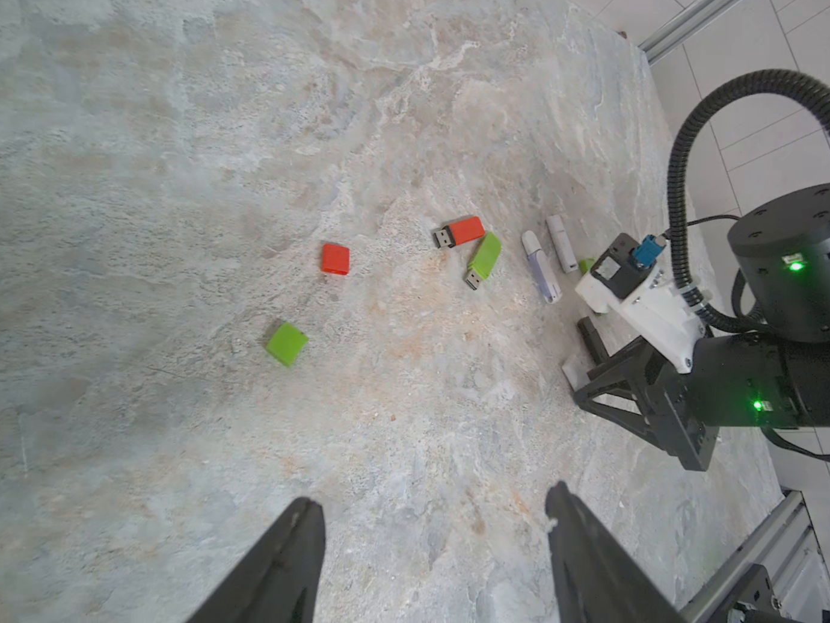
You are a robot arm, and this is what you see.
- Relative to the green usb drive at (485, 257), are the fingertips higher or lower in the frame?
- lower
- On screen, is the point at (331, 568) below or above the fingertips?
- below
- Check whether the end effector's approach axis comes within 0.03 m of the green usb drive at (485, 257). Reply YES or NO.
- NO
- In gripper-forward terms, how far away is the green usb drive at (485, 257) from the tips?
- 9 in
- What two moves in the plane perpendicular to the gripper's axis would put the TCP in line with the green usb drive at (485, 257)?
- 1 in right, then 2 in down
